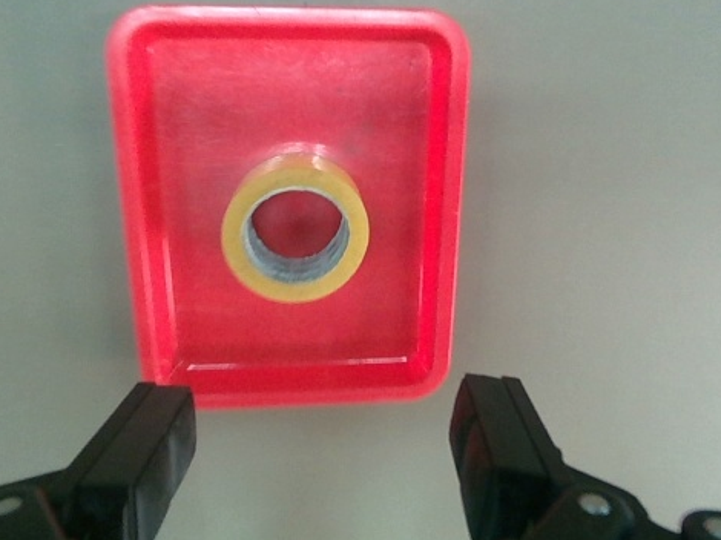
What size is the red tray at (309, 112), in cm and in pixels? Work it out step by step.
Actual size ≈ 33.1 cm
Edge pixels: (288, 8), (288, 404)
Size in pixels = 404 - 8 = 396 px
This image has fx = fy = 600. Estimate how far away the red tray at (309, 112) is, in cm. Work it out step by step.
Depth = focal length · actual size / size in pixels = 600 · 33.1 / 396 = 50.2 cm
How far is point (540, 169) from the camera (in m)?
0.51
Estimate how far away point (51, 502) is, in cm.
13.1
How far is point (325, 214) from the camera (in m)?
0.51
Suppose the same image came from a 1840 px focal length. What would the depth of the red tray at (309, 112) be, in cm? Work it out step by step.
Depth = focal length · actual size / size in pixels = 1840 · 33.1 / 396 = 153.8 cm
